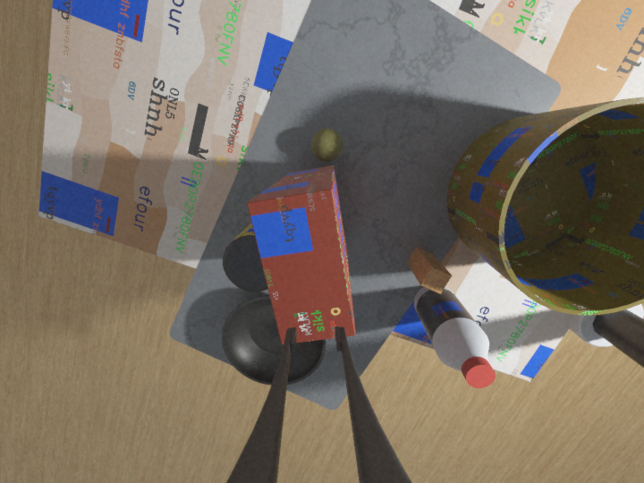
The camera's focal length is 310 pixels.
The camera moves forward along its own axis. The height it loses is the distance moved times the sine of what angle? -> 72 deg.
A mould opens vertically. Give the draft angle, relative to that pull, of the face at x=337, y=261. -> 89 deg.
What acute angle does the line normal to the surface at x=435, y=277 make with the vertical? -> 0 deg.
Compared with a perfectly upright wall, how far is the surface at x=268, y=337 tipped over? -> 90 deg.
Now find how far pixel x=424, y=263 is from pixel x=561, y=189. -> 0.211 m.
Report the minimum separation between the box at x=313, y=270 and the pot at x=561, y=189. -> 0.143 m.
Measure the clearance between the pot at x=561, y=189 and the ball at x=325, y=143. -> 0.150 m.
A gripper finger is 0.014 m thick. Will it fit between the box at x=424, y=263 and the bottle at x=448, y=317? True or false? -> True.
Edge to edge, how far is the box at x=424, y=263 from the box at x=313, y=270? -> 0.093 m.
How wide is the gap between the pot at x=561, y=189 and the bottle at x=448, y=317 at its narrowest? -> 0.063 m.
